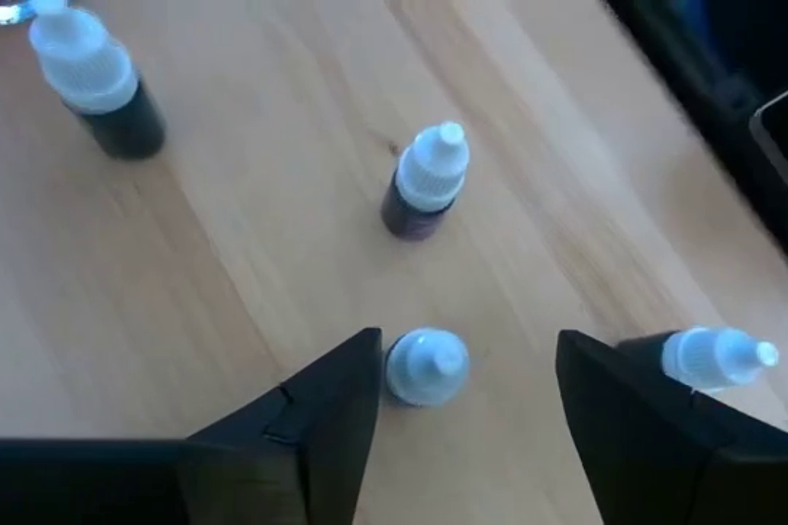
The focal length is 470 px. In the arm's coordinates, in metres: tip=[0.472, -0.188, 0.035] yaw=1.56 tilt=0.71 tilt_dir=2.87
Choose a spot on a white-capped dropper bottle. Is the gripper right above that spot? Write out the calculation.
White-capped dropper bottle: pixel (91, 73)
Going straight down, the gripper lands at: (468, 349)
Error right in the picture ≈ -0.089 m
Error up in the picture ≈ 0.058 m
Picture right, in the arm's axes = (cos(yaw), sin(yaw)) = (cos(1.56), sin(1.56)) = (0.011, 1.000)
Picture up, in the arm's axes = (-sin(yaw), cos(yaw)) = (-1.000, 0.011)
Move = error right * picture right + error up * picture up = -0.089 * (0.011, 1.000) + 0.058 * (-1.000, 0.011) = (-0.059, -0.088) m
Target = tip + move = (0.472, -0.188) + (-0.059, -0.088) = (0.413, -0.276) m
Distance to move = sqrt((-0.059)^2 + (-0.088)^2) = 0.106 m
Lined up (within 0.02 m)? 0.106 >= 0.02, so no
